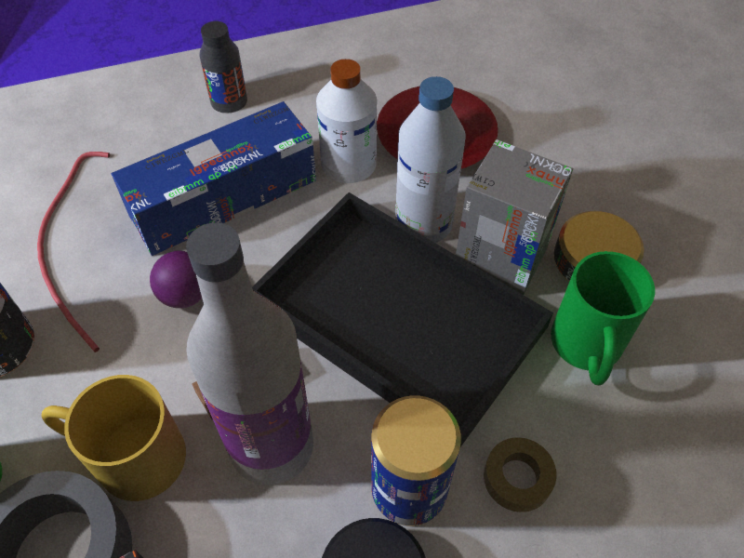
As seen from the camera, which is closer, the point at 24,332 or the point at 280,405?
the point at 280,405

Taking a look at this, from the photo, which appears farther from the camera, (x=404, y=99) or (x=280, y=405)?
(x=404, y=99)

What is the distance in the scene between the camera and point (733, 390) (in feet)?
2.311

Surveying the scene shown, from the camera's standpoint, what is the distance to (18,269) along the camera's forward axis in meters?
0.780

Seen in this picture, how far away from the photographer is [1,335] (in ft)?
2.207

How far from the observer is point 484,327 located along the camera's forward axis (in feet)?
2.422

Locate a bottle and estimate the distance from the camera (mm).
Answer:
(247,364), 487 mm

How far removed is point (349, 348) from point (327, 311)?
0.048 meters

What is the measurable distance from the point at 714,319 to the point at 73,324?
0.635m

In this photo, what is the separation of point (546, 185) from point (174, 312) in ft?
1.252

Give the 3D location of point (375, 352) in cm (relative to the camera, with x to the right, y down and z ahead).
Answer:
(0.3, 7.0, 72.3)

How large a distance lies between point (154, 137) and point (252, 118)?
0.501ft

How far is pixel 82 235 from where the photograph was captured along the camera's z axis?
2.641ft

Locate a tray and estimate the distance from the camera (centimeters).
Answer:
(404, 312), 74.8 centimeters

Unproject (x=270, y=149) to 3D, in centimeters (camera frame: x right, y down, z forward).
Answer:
(-10.6, -13.5, 77.9)

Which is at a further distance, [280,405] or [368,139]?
[368,139]

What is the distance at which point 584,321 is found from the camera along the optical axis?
0.659 metres

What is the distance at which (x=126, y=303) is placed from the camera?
757mm

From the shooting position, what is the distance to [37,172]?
2.806 ft
